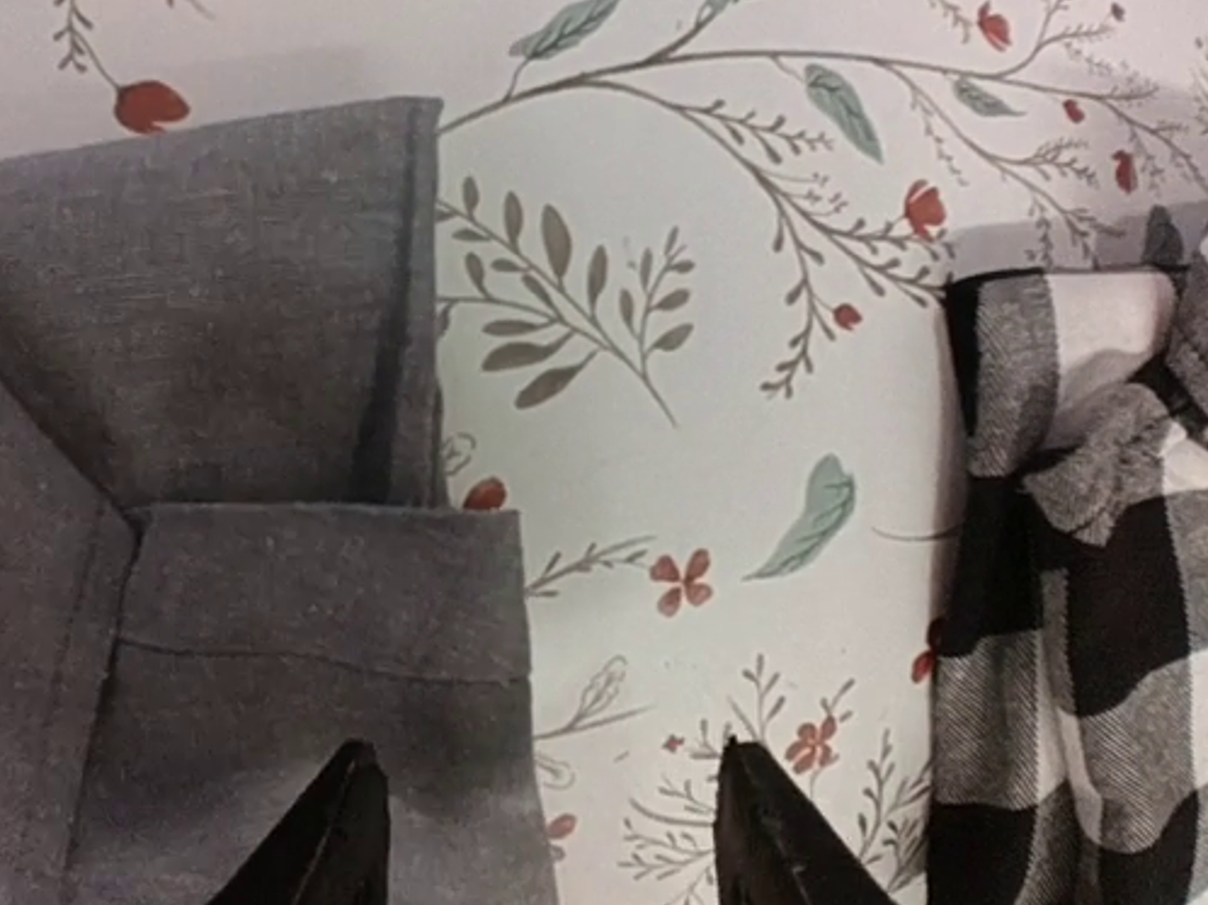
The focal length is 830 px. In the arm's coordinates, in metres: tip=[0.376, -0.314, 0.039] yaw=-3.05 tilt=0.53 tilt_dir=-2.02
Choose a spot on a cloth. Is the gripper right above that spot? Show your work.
Cloth: pixel (1136, 673)
Going straight down, the gripper lands at: (523, 732)
Offset right in the image ≈ 0.121 m
Offset up in the image ≈ -0.010 m (measured parallel to the ground, though from here the point appears above the landing spot)
Image right, in the arm's axes = (cos(yaw), sin(yaw)) = (cos(-3.05), sin(-3.05)) = (-0.996, -0.091)
Image up, in the arm's axes = (-sin(yaw), cos(yaw)) = (0.091, -0.996)
Move = offset right · image right + offset up · image up = 0.121 · (-0.996, -0.091) + (-0.010) · (0.091, -0.996) = (-0.121, -0.001) m
Goal = tip + move = (0.376, -0.314) + (-0.121, -0.001) = (0.255, -0.315) m
Distance to move = √((-0.121)² + (-0.001)²) = 0.121 m
Lined up (within 0.02 m)? 0.121 ≥ 0.02, so no
